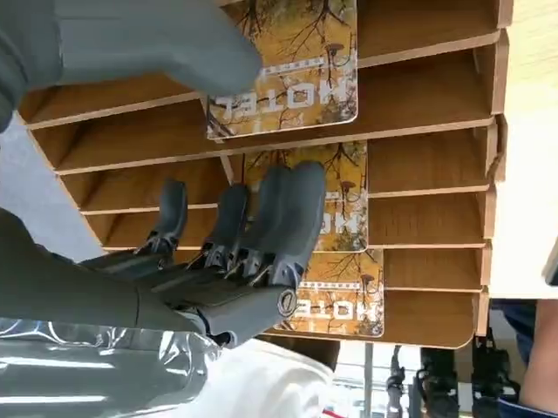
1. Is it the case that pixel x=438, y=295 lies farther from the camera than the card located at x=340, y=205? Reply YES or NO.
YES
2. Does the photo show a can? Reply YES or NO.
NO
